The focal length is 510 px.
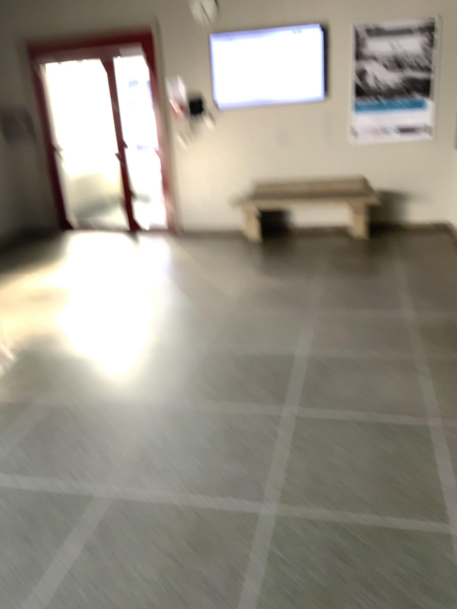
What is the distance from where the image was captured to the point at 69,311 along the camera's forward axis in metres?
4.31

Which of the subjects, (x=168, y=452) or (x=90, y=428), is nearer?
(x=168, y=452)

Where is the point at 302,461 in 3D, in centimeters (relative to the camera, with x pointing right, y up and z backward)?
(32, -70, -225)

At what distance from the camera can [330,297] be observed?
415 centimetres

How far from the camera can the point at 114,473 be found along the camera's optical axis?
2275 mm

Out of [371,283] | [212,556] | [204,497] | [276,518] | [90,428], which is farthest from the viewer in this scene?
[371,283]

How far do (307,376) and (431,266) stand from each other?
93.6 inches

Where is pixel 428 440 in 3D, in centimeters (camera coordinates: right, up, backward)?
(90, -62, -232)

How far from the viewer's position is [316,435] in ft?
7.95

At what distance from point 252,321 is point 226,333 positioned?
0.27 meters

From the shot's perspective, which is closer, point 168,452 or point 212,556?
point 212,556

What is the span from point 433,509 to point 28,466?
1.76 metres

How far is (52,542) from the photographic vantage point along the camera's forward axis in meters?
1.93

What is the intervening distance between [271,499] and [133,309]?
250 centimetres

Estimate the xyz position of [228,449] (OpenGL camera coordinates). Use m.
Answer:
(0.00, -0.68, -2.37)

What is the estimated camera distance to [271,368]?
3.08m

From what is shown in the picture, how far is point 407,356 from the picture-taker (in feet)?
10.1

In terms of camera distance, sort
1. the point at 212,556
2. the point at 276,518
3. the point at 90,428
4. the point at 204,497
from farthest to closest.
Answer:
the point at 90,428 → the point at 204,497 → the point at 276,518 → the point at 212,556

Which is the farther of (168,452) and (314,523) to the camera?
(168,452)

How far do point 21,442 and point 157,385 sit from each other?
2.58 ft

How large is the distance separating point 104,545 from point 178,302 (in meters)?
2.57

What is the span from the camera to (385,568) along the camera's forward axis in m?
1.71

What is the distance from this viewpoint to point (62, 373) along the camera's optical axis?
3.25 m
